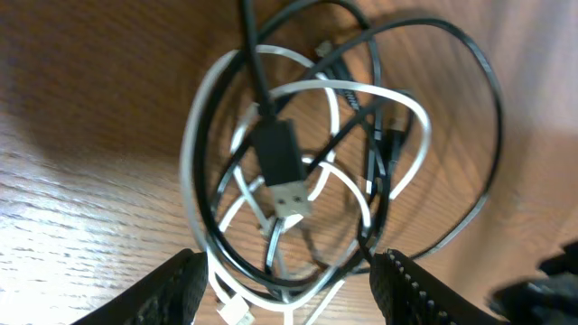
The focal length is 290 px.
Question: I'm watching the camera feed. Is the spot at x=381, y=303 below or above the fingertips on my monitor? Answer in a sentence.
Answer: The spot at x=381, y=303 appears below the fingertips in the picture.

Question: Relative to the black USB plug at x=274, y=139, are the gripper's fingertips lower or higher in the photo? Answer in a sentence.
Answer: The gripper's fingertips are lower in the photo.

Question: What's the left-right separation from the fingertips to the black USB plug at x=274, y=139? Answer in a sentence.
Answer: I need to move sideways to line up with the black USB plug, and the move is 0.2 inches left.

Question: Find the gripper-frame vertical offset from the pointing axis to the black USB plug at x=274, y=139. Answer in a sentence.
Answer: The up/down move of the end effector in its own frame that lines it up with the black USB plug at x=274, y=139 is 1.4 inches up.

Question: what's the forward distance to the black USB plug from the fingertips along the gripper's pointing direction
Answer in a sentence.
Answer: To be level with the black USB plug, the gripper must still advance 0.9 inches.

